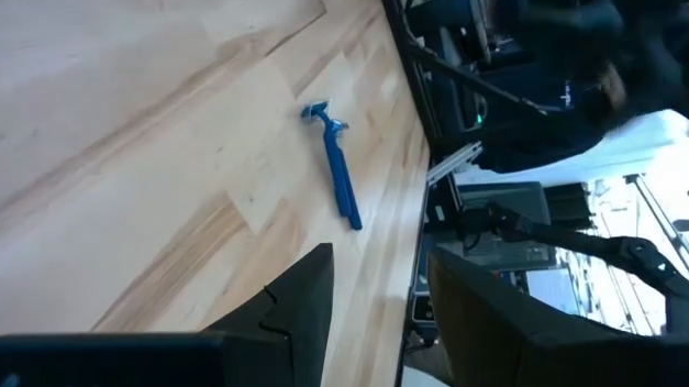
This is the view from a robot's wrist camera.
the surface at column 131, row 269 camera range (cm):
14.4
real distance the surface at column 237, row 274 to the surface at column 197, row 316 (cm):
3.0
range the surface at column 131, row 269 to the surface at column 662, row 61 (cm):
33.6
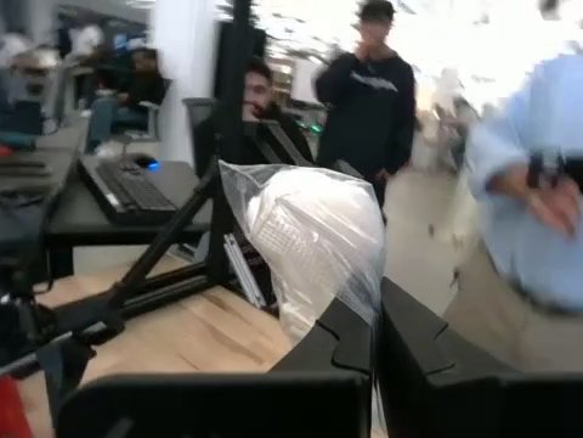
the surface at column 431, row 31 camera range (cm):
384.4
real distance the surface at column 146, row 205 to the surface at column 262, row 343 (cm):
43.3
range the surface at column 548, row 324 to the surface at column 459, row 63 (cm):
386.6
